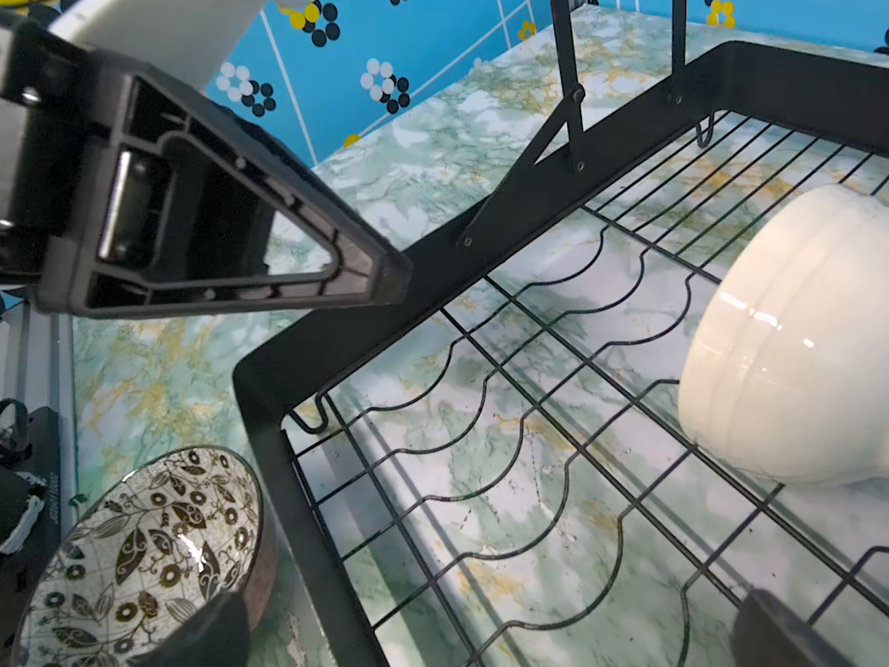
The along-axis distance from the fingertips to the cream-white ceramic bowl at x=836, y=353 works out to 8.1cm.
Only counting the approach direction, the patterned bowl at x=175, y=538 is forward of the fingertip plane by 14.1cm.
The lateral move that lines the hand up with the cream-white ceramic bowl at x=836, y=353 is 11.4cm to the right.
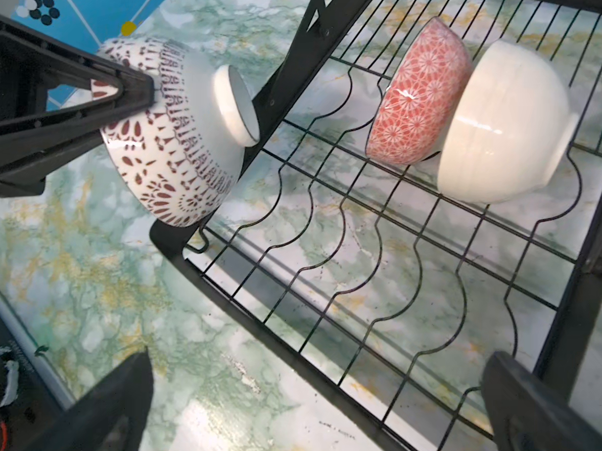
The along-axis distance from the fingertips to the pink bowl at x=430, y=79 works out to 17.8cm.
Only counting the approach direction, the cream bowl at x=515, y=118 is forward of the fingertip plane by 14.5cm.
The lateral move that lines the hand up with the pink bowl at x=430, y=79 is 8.2cm to the right.
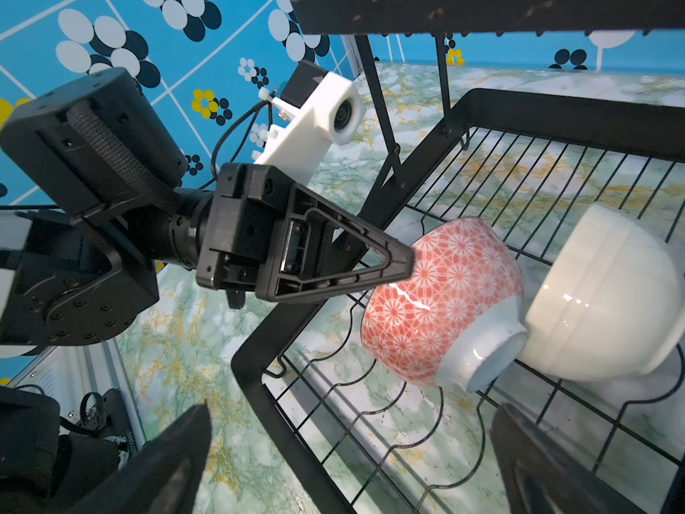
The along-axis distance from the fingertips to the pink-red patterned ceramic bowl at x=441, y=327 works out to 6.9cm.
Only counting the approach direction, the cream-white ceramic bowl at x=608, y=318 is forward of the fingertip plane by 6.9cm.
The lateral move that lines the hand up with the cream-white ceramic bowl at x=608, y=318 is 14.5cm to the right.
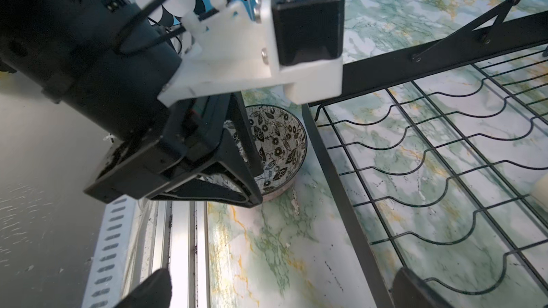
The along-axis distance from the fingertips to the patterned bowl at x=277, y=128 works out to 20.1cm.
